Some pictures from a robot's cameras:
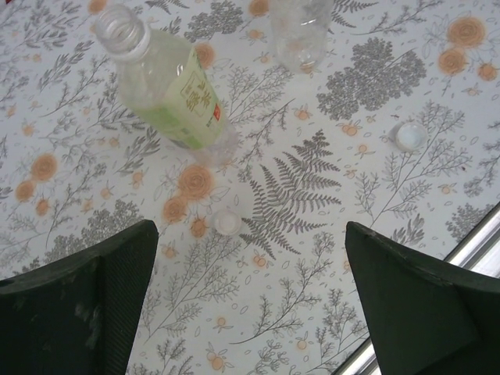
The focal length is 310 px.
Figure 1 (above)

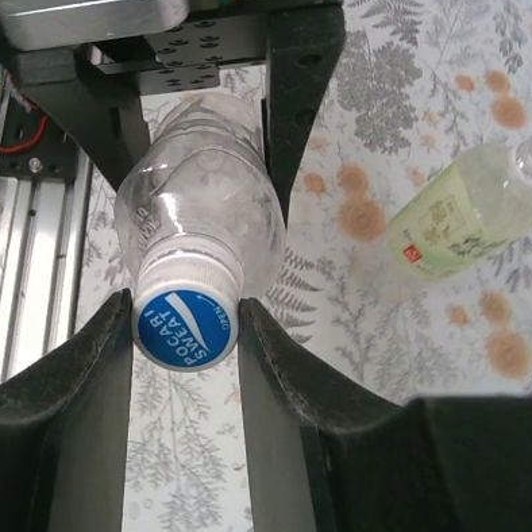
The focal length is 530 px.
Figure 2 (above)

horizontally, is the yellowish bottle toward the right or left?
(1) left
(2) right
2
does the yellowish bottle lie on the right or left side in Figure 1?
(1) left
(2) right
1
